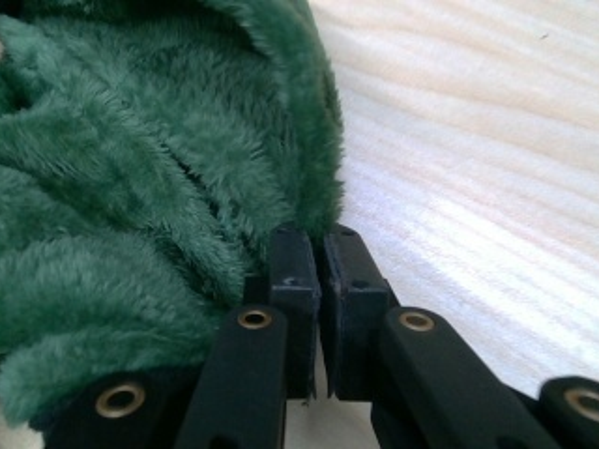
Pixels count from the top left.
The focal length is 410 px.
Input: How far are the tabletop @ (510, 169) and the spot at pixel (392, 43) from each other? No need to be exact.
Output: About 6 cm.
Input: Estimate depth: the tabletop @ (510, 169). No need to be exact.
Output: About 13 cm.
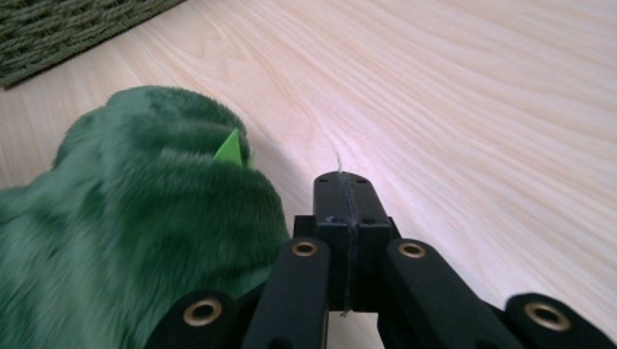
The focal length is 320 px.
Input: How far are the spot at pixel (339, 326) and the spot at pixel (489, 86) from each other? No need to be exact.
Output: About 16 cm.
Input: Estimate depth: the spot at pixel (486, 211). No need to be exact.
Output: About 15 cm.
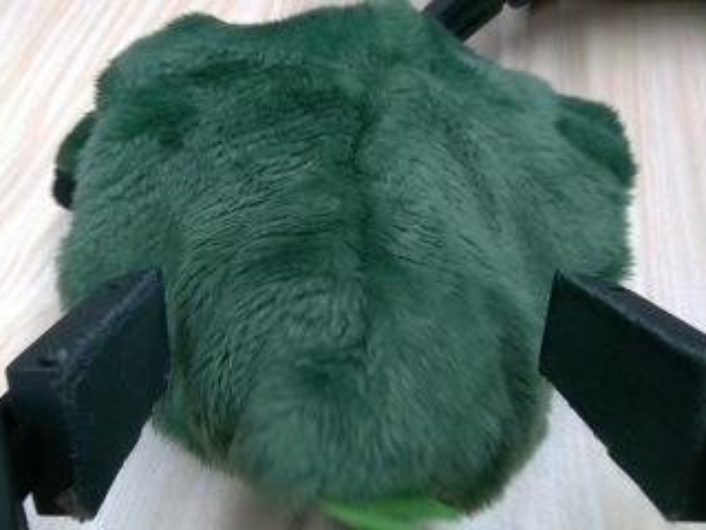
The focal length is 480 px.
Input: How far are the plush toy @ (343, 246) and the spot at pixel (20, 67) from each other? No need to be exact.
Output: About 19 cm.
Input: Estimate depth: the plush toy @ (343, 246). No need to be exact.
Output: About 10 cm.
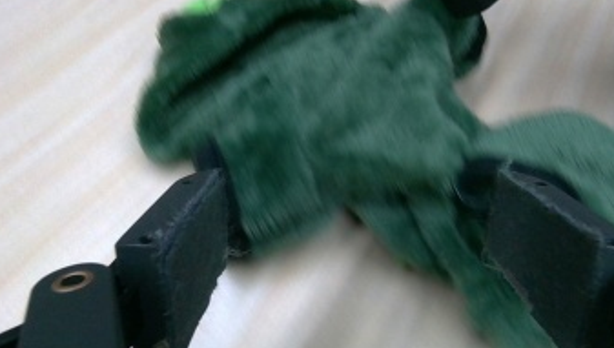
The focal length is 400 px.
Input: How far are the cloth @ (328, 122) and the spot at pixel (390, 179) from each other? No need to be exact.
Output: About 3 cm.
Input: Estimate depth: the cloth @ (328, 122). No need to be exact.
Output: About 16 cm.
